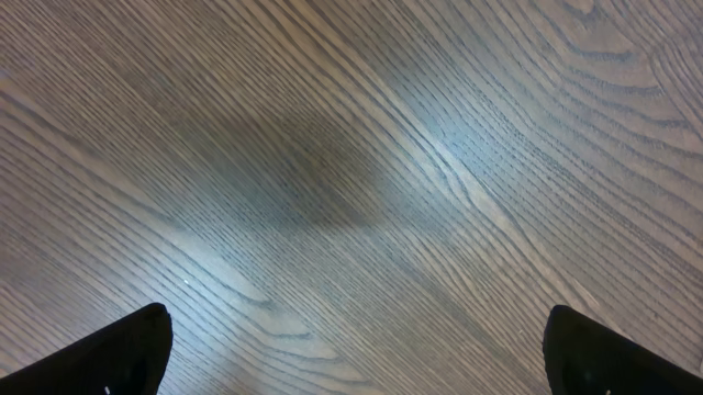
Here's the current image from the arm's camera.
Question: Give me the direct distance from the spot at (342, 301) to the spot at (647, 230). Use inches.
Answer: I'd say 8.7 inches.

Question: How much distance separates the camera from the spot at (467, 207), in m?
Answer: Somewhere near 0.241 metres.

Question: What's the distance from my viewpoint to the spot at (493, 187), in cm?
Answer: About 23.8 centimetres from the camera.

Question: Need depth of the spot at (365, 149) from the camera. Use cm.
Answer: I'd say 23.1 centimetres.

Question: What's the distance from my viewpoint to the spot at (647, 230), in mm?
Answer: Roughly 248 millimetres.

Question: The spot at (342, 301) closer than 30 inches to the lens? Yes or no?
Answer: yes

